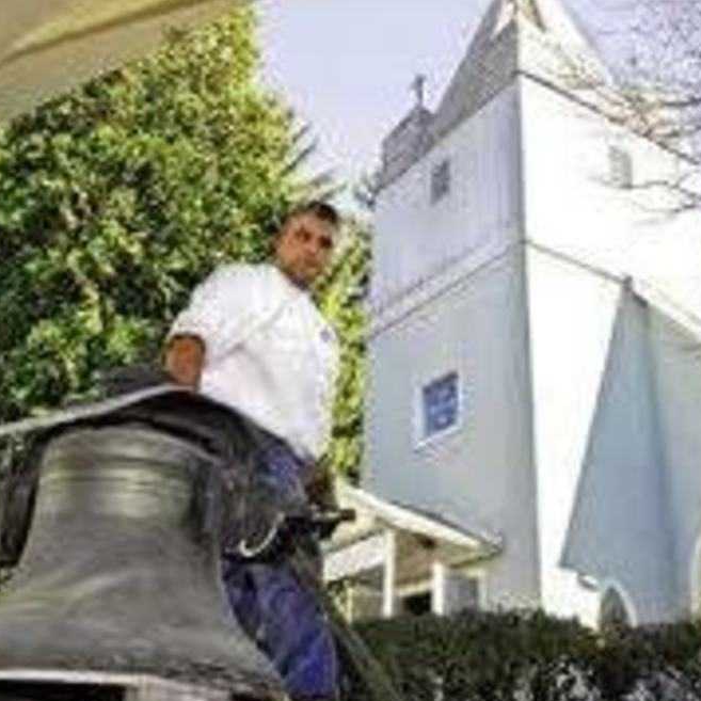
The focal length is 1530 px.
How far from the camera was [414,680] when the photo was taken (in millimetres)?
10155

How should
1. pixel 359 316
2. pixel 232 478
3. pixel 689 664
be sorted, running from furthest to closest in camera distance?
pixel 359 316 > pixel 689 664 > pixel 232 478

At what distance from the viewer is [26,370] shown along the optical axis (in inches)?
754

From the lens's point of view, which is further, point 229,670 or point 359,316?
point 359,316

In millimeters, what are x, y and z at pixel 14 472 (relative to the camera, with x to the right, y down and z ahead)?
(-535, 194, 2439)

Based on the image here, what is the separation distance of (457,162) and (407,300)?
179 cm

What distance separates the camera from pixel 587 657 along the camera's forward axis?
10.0 meters

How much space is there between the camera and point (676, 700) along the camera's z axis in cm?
936

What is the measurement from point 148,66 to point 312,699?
19546 mm

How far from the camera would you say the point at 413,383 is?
18333 mm

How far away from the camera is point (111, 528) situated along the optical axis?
2.27m

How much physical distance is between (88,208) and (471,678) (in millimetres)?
12182

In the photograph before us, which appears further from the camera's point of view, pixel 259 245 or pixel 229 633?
pixel 259 245

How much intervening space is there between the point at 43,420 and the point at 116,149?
18966 millimetres

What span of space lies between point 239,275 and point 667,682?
6.99 meters

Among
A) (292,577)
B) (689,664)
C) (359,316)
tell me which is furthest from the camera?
(359,316)

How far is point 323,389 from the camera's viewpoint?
3.22 m

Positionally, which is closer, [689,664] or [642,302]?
[689,664]

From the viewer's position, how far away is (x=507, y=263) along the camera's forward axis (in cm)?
1715

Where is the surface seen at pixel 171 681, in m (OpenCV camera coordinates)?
(-0.23, 0.42, 1.93)

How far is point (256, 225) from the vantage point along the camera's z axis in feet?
69.2

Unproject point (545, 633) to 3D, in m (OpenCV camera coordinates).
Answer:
(1.30, 1.88, 10.25)

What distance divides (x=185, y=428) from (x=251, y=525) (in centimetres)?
19
